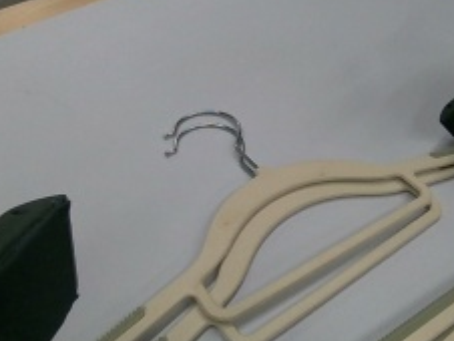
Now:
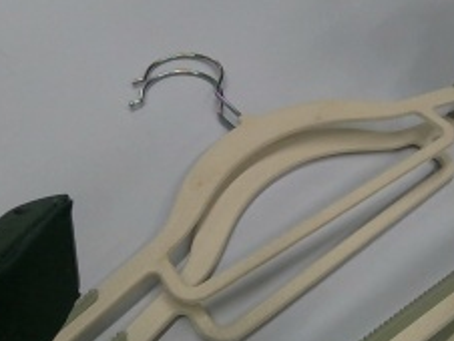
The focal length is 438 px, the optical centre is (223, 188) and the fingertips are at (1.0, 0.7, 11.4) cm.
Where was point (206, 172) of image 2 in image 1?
[232, 214]
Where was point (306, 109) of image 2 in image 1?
[312, 166]
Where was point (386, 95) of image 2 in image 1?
[382, 159]
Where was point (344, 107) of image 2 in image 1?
[344, 167]
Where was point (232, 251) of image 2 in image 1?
[253, 277]
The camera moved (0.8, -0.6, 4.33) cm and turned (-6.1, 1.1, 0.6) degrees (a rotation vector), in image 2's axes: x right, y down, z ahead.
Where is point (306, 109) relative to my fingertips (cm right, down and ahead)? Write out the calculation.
Match in image 1: (312, 166)
Lens distortion: small
With the camera's turn undone = (312, 166) rotated by (6.1, -1.1, -0.6) degrees = (304, 118)
Disparity in y = 118 - 109 = 9 px, too small to triangulate
Depth by eye ≈ 23.3 cm
Right of the camera = (x - centre x) · depth / focal length = (306 - 223) · 23.3 / 438 = 4.4 cm
Down from the camera = (y - centre y) · depth / focal length = (109 - 188) · 23.3 / 438 = -4.2 cm
From the fingertips = (right, down, depth) - fingertips = (4.4, -4.2, 23.3) - (1.0, 0.7, 11.4) = (3.4, -4.9, 11.9) cm
Would closing now pinch that exact spot? no
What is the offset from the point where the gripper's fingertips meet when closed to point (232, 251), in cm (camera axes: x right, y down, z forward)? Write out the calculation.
Match in image 1: (253, 277)
Lens distortion: small
With the camera's turn undone = (253, 277) rotated by (6.1, -1.1, -0.6) degrees = (245, 229)
Disparity in y = 229 - 251 = -22 px
Pixels from centre = 229 - 188 = 41 px
Depth = (focal length · move down - pixels from centre · move ahead) / disparity = (438 · (-0.6) - 41 · 4.33) / (-22) = (-262.8 - 177.53) / (-22) = -440.33 / (-22) = 20.0 cm
Right of the camera = (x - centre x) · depth / focal length = (232 - 223) · 20.0 / 438 = 0.4 cm
Down from the camera = (y - centre y) · depth / focal length = (251 - 188) · 20.0 / 438 = 2.9 cm
From the fingertips = (right, down, depth) - fingertips = (0.4, 2.9, 20.0) - (1.0, 0.7, 11.4) = (-0.6, 2.2, 8.6) cm
Would closing now pinch that exact spot? no
